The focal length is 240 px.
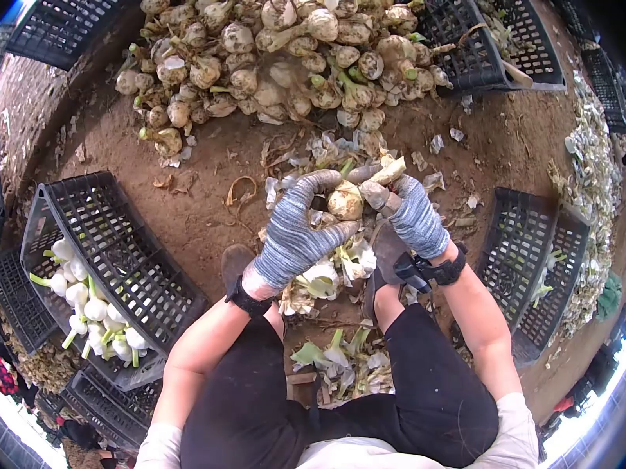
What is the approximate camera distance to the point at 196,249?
50.4cm

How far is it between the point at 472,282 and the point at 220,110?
1.623 ft

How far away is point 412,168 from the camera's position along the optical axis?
0.483m

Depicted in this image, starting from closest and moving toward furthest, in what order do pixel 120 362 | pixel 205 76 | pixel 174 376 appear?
1. pixel 174 376
2. pixel 205 76
3. pixel 120 362

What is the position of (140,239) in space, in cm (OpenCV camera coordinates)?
(-40.2, 0.9, 45.7)

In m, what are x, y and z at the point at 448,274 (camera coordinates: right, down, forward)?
(0.173, 0.050, 0.267)

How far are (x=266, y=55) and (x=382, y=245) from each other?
428 millimetres

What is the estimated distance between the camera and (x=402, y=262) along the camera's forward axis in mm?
317

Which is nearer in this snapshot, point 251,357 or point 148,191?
point 251,357

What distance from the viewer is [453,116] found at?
1.472 ft

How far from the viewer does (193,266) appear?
51.6 cm

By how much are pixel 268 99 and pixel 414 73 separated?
0.241m

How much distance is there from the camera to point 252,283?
272mm

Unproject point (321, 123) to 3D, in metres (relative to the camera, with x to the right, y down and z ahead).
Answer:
(0.019, -0.217, 0.434)

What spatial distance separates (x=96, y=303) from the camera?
13.48 inches

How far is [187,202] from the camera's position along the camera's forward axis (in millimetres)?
471

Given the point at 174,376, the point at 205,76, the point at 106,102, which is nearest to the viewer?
the point at 174,376

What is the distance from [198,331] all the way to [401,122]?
0.533 meters

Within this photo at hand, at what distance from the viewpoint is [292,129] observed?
1.472 feet

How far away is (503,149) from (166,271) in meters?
0.918

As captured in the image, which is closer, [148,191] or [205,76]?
[205,76]

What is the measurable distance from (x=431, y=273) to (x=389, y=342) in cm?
17.0
